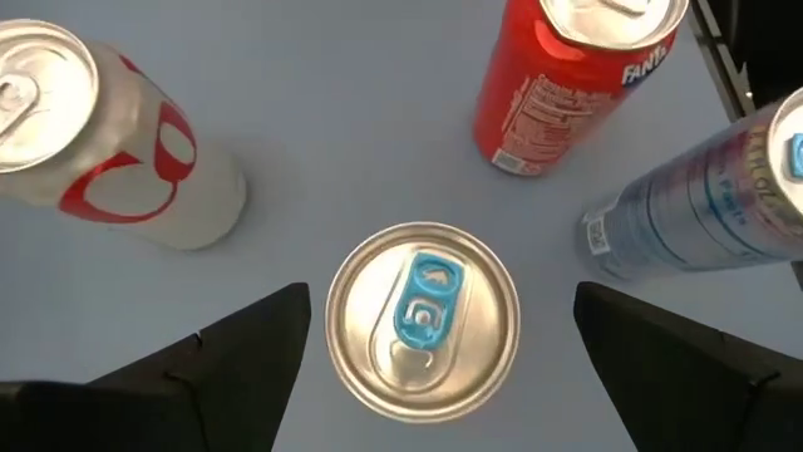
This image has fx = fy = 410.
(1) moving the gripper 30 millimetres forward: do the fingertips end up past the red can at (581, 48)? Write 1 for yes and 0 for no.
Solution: 0
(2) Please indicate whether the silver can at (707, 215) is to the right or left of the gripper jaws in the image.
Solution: right
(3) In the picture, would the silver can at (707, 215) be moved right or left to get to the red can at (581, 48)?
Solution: left
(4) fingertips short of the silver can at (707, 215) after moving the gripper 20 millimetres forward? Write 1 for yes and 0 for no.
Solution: 1
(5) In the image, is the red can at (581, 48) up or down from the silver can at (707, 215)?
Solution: up
